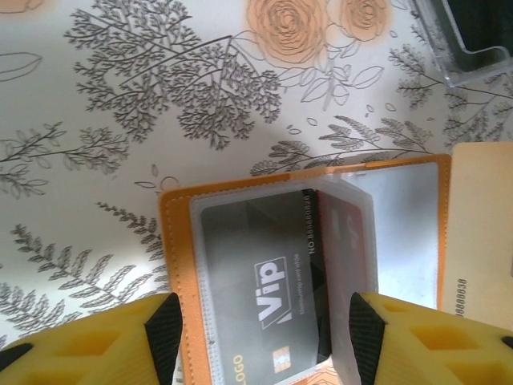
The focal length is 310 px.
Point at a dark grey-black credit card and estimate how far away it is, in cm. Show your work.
Location: (259, 241)
Edge pixels: (210, 292), (312, 285)
Apparent size = √((312 − 210)² + (292 − 285)²) = 102 px
Real size ≈ 4.7 cm
Distance from the camera = focal length × real size / apparent size = 310 × 4.7 / 102 = 14.3 cm
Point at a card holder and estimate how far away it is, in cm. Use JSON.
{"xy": [394, 194], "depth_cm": 15.9}
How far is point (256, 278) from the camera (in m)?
0.14
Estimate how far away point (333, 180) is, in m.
0.15
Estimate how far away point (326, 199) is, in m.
0.14
